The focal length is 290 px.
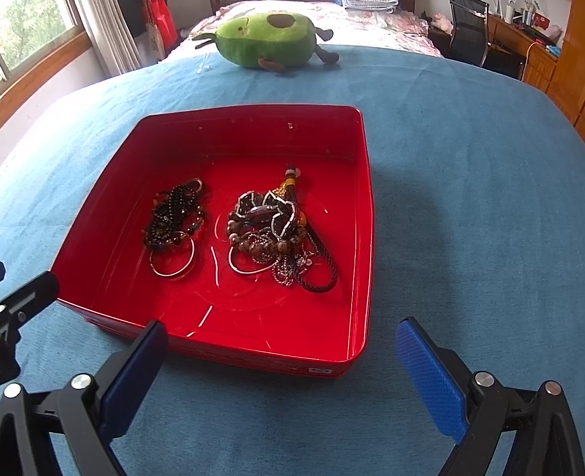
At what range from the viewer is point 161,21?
4.990 ft

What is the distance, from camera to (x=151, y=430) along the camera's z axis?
0.167 metres

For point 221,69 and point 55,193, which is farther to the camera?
point 221,69

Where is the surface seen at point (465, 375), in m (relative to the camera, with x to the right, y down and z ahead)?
(0.051, 0.040, 0.065)

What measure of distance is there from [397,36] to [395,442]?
200.7cm

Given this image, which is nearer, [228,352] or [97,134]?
[228,352]

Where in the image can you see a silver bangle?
(172,259)

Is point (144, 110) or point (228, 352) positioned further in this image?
point (144, 110)

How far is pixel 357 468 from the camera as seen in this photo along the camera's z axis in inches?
5.87

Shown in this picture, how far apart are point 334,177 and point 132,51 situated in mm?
2110

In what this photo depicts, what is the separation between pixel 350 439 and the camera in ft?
0.532

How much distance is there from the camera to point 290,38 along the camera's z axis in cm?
39.0

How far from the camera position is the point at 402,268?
0.758ft

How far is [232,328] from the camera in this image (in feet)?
0.701

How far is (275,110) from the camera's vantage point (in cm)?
26.7

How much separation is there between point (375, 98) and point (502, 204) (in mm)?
233

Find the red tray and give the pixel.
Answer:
[368,220]

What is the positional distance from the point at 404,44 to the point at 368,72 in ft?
4.502

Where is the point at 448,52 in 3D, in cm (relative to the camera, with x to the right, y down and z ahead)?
(127.7, -148.8, 167.1)
